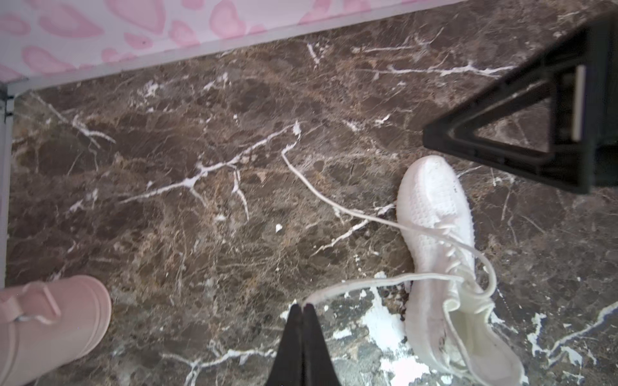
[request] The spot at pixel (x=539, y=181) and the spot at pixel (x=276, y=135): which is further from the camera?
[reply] the spot at pixel (x=276, y=135)
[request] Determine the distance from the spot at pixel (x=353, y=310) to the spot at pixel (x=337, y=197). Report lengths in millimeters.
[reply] 140 mm
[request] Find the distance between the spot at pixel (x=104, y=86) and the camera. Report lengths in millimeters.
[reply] 350 mm
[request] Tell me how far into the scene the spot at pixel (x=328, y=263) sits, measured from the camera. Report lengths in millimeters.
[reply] 293 mm
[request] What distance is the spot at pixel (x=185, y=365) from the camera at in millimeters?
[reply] 268 mm
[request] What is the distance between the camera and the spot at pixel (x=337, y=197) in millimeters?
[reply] 311 mm
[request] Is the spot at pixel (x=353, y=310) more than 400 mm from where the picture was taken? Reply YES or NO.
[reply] NO
